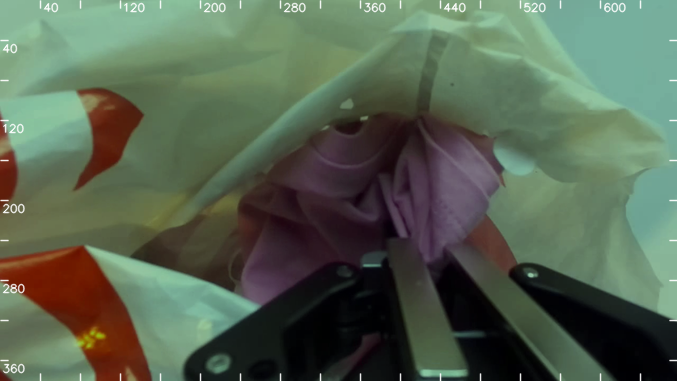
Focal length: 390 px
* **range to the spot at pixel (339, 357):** 5 inches.
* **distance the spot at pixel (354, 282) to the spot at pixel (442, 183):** 2 inches.
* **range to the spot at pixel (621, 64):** 11 inches.
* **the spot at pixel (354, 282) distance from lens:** 5 inches.
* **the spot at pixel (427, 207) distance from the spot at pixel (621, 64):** 9 inches.
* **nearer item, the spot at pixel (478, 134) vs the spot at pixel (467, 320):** The spot at pixel (467, 320).
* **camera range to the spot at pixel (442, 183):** 5 inches.
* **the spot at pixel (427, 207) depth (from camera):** 5 inches.
